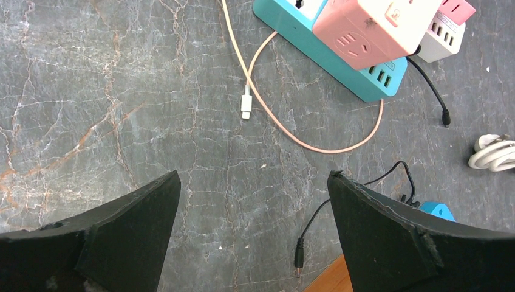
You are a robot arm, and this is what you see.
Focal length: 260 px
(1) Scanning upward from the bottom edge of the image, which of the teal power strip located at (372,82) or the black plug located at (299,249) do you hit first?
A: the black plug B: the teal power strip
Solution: A: the black plug
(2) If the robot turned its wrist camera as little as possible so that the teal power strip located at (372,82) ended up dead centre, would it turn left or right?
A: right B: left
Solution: A: right
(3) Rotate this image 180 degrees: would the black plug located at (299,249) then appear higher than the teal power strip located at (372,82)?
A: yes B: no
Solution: A: yes
